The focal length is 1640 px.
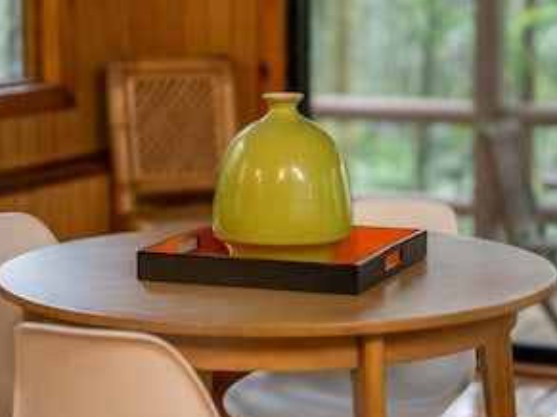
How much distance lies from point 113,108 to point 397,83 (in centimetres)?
97

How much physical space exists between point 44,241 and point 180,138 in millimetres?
1730

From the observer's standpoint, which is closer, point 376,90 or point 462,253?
point 462,253

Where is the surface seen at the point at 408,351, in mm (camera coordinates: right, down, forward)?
(212, 232, 2666)

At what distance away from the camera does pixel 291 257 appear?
2868 millimetres

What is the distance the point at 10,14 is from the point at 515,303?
2.59m

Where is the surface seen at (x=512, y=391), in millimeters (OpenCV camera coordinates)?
(440, 344, 3085)

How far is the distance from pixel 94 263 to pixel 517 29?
2477 mm

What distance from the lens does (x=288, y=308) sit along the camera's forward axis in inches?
104

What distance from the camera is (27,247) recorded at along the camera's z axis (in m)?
3.37

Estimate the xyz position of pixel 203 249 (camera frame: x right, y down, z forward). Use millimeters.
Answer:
(-137, 76, 3021)

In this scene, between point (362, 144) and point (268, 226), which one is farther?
point (362, 144)

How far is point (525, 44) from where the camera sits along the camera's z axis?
16.9ft

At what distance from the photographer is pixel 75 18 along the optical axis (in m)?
5.01

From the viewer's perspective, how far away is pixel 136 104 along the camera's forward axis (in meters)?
5.05

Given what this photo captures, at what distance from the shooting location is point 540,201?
5199 mm

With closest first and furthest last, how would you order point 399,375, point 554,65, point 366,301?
point 366,301, point 399,375, point 554,65

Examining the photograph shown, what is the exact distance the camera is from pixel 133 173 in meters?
5.02

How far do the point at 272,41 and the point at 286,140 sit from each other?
2.54 metres

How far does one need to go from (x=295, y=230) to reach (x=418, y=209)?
30.9 inches

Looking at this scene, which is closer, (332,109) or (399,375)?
(399,375)

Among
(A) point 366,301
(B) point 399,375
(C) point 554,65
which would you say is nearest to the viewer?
(A) point 366,301

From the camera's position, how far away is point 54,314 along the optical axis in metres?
2.66
